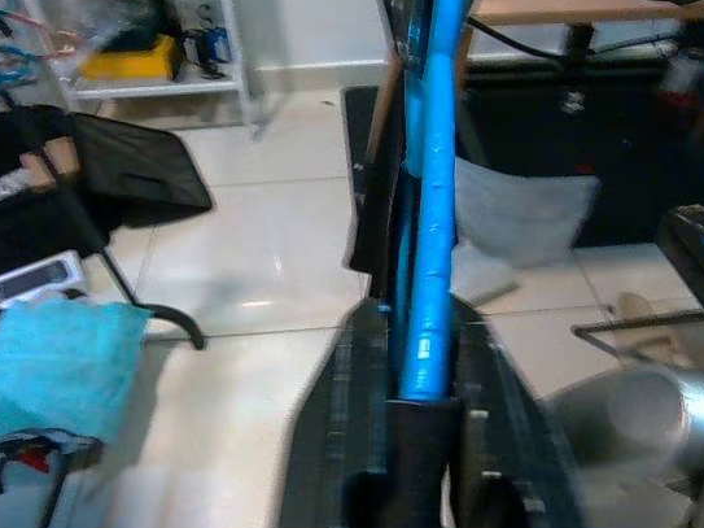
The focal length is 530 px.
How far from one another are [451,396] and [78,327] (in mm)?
1114

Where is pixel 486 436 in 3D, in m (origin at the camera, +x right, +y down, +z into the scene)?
(0.017, 0.022, 0.068)

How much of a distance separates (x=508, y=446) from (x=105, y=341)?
1100 mm

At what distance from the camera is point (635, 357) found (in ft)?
3.630

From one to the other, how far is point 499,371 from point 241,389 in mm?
1127

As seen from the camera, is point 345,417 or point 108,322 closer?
point 345,417

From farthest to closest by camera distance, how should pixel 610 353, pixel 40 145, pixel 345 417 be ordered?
1. pixel 610 353
2. pixel 40 145
3. pixel 345 417

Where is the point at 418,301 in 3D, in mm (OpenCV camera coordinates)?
(10, 6, 83)

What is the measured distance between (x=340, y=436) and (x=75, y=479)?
117.2cm

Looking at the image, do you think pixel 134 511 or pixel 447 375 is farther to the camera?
pixel 134 511

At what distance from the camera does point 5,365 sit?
952 mm

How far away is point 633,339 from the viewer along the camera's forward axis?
3.737ft

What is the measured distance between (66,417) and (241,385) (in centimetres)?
34.0

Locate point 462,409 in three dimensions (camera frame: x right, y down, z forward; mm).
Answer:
(15, 20, 73)

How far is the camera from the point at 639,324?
0.974m

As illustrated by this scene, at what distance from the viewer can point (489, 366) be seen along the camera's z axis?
7.6 centimetres

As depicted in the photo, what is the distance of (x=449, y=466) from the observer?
0.074m

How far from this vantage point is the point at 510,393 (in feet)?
0.238

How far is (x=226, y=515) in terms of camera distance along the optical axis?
95.8cm

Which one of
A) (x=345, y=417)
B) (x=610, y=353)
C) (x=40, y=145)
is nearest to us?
(x=345, y=417)

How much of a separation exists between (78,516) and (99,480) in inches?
2.64

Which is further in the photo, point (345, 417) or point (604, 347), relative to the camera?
point (604, 347)

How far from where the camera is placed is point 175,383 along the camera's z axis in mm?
1177
